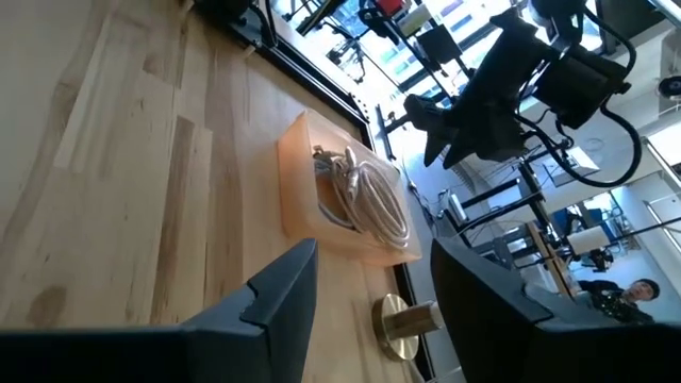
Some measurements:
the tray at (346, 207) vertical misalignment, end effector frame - Down by 13.7 centimeters.
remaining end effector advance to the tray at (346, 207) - 35.7 centimeters.
